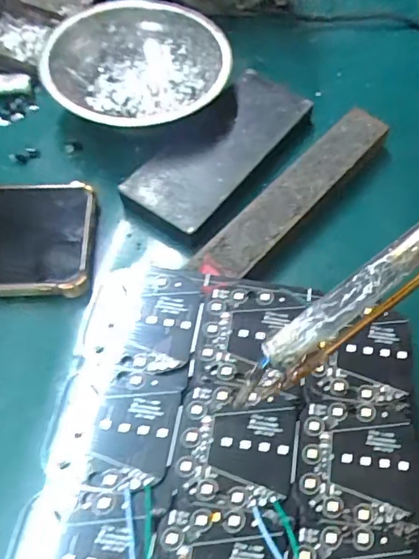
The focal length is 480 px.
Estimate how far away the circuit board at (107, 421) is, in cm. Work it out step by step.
Endpoints: (45, 481), (186, 368)
Actual span ≈ 8.0 cm
Span in pixels = √((186 − 45)² + (481 − 368)²) = 181 px
Distance = focal length × actual span ÷ span in pixels = 480 × 8.0 ÷ 181 = 21.2 cm
